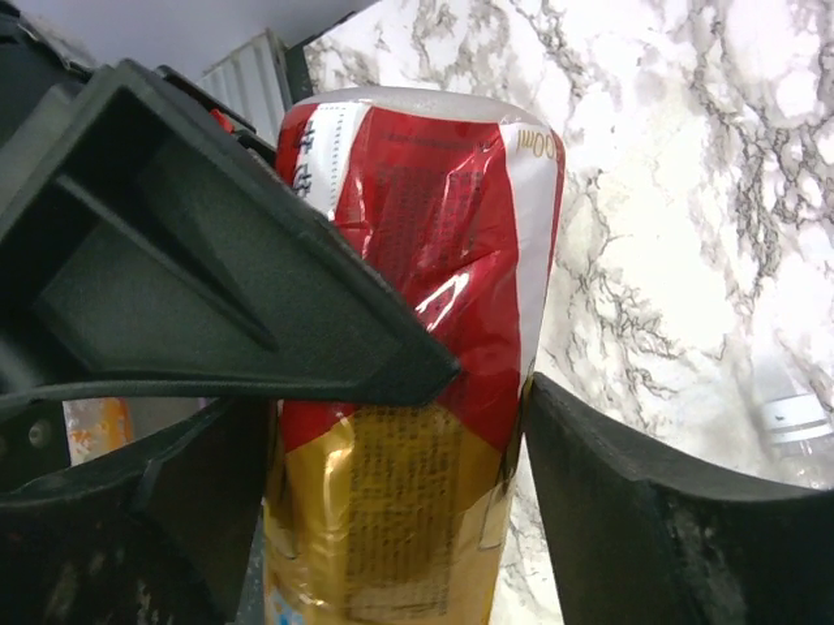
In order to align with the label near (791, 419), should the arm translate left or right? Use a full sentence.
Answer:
Horizontally, the label near (791, 419) is offset from the gripper to the right.
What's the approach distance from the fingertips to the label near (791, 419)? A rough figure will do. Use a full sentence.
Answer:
Projected onto the approach axis, the distance from the fingertips to the label near (791, 419) comes to 0.06 m.
